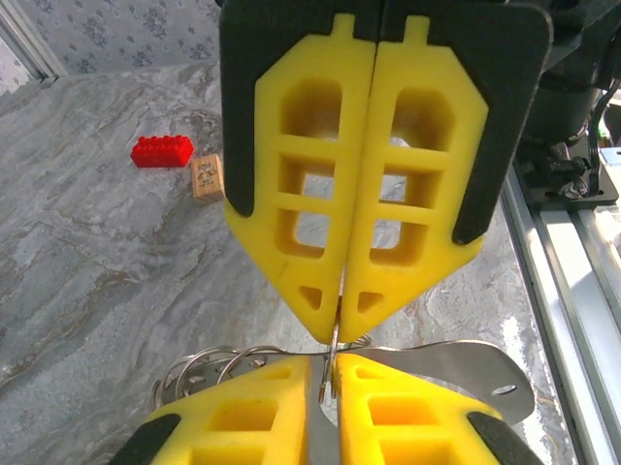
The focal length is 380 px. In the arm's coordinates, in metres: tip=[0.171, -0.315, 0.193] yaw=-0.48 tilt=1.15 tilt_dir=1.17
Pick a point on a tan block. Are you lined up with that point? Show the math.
Tan block: at (207, 177)
Spot straight below the gripper: below the image
Error right in the image ≈ -0.145 m
Error up in the image ≈ 0.264 m
Image right, in the arm's axes = (cos(yaw), sin(yaw)) = (cos(-0.48), sin(-0.48)) = (0.887, -0.462)
Image up, in the arm's axes = (-sin(yaw), cos(yaw)) = (0.462, 0.887)
Move = error right × image right + error up × image up = -0.145 × (0.887, -0.462) + 0.264 × (0.462, 0.887) = (-0.007, 0.301) m
New position = tip + move = (0.171, -0.315) + (-0.007, 0.301) = (0.164, -0.014) m
Distance to move = √((-0.007)² + 0.301²) = 0.301 m
Lined up (within 0.02 m)? 0.301 ≥ 0.02, so no
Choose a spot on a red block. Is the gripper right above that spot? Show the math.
Red block: at (162, 150)
Spot straight below the gripper: below the image
Error right in the image ≈ -0.205 m
Error up in the image ≈ 0.312 m
Image right, in the arm's axes = (cos(yaw), sin(yaw)) = (cos(-0.48), sin(-0.48)) = (0.887, -0.462)
Image up, in the arm's axes = (-sin(yaw), cos(yaw)) = (0.462, 0.887)
Move = error right × image right + error up × image up = -0.205 × (0.887, -0.462) + 0.312 × (0.462, 0.887) = (-0.038, 0.371) m
New position = tip + move = (0.171, -0.315) + (-0.038, 0.371) = (0.133, 0.056) m
Distance to move = √((-0.038)² + 0.371²) = 0.373 m
Lined up (within 0.02 m)? 0.373 ≥ 0.02, so no
